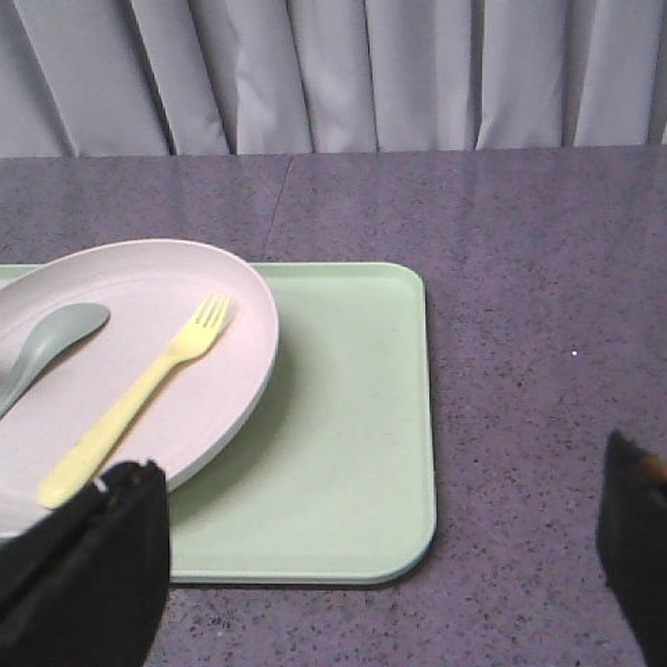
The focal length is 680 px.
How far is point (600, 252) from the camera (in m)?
0.540
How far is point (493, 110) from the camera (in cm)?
68.8
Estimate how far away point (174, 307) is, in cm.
48.1
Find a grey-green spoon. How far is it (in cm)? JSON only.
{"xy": [71, 323], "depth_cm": 46.1}
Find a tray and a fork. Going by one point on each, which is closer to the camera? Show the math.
Tray: at (318, 496), depth ≈ 35.9 cm
Fork: at (195, 339), depth ≈ 45.7 cm
Comparison: 35.9 < 45.7
Answer: tray
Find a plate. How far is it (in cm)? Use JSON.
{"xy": [152, 281], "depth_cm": 48.9}
